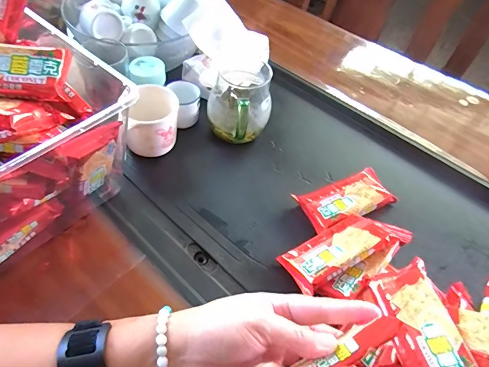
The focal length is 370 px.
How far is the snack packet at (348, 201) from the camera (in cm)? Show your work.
Opposite edges: (290, 195), (397, 200)
Actual size ≈ 13.2 cm
Size in pixels = √((397 − 290)² + (200 − 195)²) = 107 px
Depth = focal length × actual size / size in pixels = 370 × 13.2 / 107 = 45.6 cm
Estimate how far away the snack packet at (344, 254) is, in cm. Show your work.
Opposite edges: (300, 291), (409, 231)
Actual size ≈ 13.4 cm
Size in pixels = √((409 − 300)² + (291 − 231)²) = 124 px
Depth = focal length × actual size / size in pixels = 370 × 13.4 / 124 = 40.0 cm
